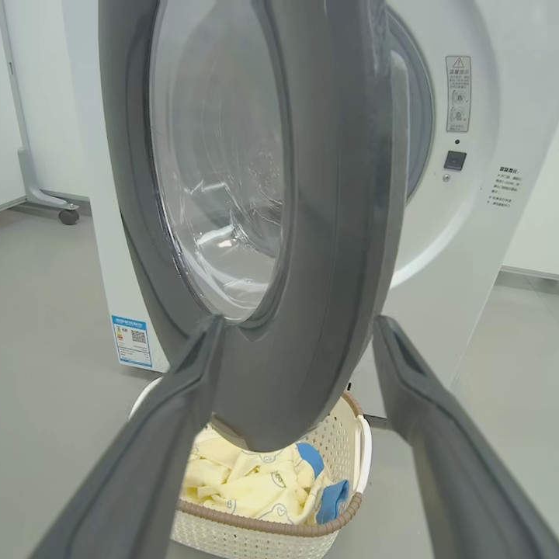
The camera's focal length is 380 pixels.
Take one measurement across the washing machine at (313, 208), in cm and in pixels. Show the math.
Actual span ≈ 56.8 cm
Edges: (92, 208), (522, 208)
Span in the image = 522 − 92 = 430 px
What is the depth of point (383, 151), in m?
0.124
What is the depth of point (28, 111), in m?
1.171
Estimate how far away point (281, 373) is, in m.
0.181
